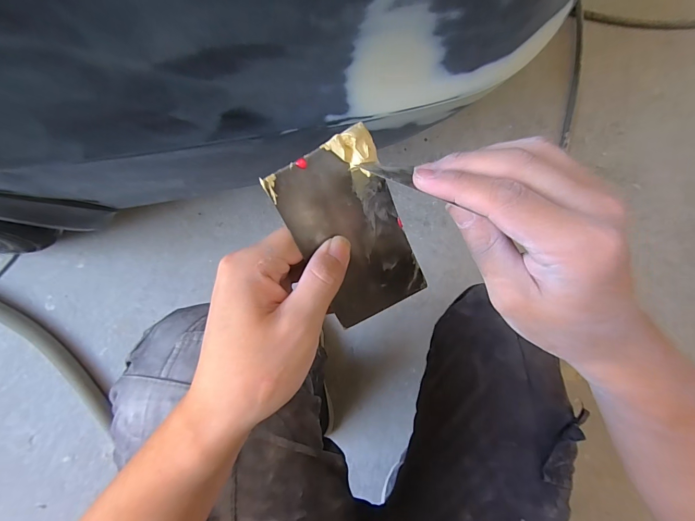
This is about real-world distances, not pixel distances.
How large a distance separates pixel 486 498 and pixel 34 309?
0.900m

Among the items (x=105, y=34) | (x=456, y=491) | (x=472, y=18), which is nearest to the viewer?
(x=105, y=34)

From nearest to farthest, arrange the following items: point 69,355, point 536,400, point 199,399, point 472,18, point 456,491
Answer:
point 199,399 < point 472,18 < point 456,491 < point 536,400 < point 69,355

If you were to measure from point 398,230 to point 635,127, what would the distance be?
842 mm

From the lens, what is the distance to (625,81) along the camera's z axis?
0.799m

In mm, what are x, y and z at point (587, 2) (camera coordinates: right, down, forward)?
(558, -601, 816)

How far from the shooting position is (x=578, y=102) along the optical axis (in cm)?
78.5

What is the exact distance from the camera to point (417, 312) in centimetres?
73.1

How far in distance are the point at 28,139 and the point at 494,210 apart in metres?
0.363

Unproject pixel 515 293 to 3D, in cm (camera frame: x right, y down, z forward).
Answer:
(8.8, 1.7, 18.4)

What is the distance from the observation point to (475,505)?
372 millimetres

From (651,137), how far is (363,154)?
0.887 m

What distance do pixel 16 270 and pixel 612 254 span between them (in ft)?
3.407

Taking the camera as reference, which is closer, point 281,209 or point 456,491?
point 281,209

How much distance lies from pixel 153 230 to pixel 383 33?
727mm

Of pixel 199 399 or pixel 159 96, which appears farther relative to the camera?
pixel 159 96

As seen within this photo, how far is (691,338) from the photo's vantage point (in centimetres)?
70.6

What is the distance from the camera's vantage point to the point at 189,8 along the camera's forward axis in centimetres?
19.6

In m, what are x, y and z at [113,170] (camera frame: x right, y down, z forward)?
(-0.243, -0.093, 0.365)

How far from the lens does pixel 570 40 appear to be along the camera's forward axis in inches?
31.35

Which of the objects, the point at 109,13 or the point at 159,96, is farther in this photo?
the point at 159,96

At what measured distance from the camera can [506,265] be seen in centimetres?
18.4

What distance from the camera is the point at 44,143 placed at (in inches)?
11.72
